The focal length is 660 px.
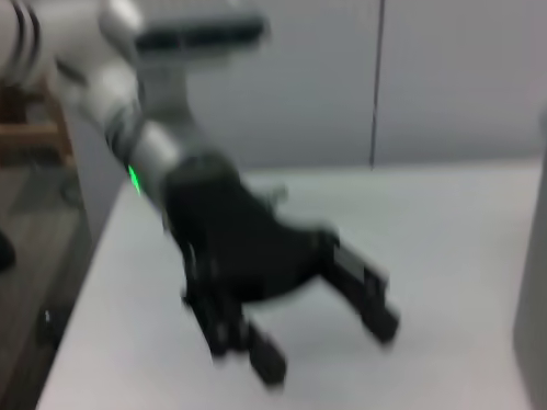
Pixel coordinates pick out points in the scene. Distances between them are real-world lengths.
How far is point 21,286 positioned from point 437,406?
155.1 centimetres

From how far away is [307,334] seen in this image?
1.802 ft

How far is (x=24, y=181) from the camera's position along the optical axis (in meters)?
2.304

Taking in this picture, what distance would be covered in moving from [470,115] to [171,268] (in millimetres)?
388

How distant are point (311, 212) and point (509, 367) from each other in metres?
0.273

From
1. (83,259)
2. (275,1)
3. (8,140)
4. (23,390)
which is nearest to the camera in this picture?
(275,1)

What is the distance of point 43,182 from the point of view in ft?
7.509

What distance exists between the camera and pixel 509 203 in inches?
28.12

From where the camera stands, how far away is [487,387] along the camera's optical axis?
1.616 ft

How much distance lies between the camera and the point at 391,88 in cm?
76.3

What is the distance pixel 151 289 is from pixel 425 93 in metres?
0.384

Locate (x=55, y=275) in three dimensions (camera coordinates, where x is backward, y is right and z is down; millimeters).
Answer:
(-1845, -609, 198)

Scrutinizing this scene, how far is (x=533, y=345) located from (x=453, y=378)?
2.73 inches

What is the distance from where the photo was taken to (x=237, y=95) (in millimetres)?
791

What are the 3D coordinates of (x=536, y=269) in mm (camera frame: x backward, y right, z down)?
(-445, 173, 42)

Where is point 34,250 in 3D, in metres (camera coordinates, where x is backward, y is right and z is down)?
(-1.947, -0.704, 0.134)

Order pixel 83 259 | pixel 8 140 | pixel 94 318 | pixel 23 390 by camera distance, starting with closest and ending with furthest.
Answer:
pixel 94 318 → pixel 23 390 → pixel 83 259 → pixel 8 140

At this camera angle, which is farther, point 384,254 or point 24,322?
point 24,322

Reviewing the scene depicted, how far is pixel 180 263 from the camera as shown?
2.111 feet

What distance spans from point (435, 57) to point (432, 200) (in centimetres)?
15.7

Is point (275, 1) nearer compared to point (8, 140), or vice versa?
point (275, 1)

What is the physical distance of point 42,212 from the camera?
6.972 ft

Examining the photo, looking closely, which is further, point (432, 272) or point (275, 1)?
point (275, 1)
